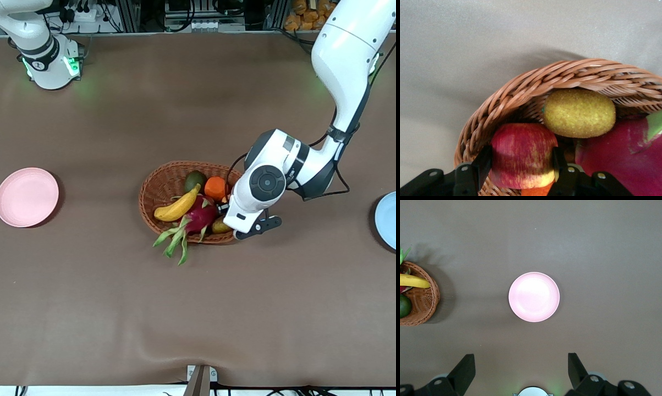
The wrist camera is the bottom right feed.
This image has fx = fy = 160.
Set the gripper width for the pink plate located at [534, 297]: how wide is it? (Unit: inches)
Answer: 7.8 inches.
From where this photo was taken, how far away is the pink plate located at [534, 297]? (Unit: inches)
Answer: 24.6 inches.
